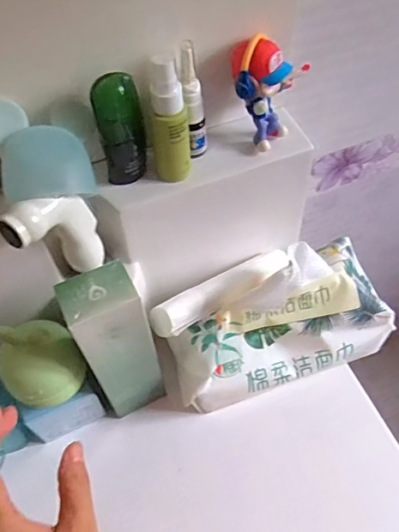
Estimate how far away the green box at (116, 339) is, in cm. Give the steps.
Opposite edges: (85, 272), (144, 406)
Actual size ≈ 12.7 cm
Size in the image = sqrt((144 - 85)^2 + (406 - 272)^2) = 146 px
Focal length ≈ 480 px
Distance = focal length * actual size / size in the image = 480 * 12.7 / 146 = 41.8 cm
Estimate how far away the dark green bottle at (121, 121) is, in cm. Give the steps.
Opposite edges: (108, 72), (134, 182)
Actual size ≈ 8.4 cm
Size in the image = sqrt((134 - 108)^2 + (182 - 72)^2) = 113 px
Distance = focal length * actual size / size in the image = 480 * 8.4 / 113 = 35.7 cm
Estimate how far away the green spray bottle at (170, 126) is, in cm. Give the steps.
Opposite edges: (165, 54), (173, 183)
Actual size ≈ 9.6 cm
Size in the image = sqrt((173 - 165)^2 + (183 - 54)^2) = 129 px
Distance = focal length * actual size / size in the image = 480 * 9.6 / 129 = 35.7 cm
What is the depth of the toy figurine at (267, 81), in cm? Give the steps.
Opposite edges: (260, 34), (260, 152)
Actual size ≈ 9.6 cm
Size in the image = 152 - 34 = 118 px
Distance = focal length * actual size / size in the image = 480 * 9.6 / 118 = 39.1 cm
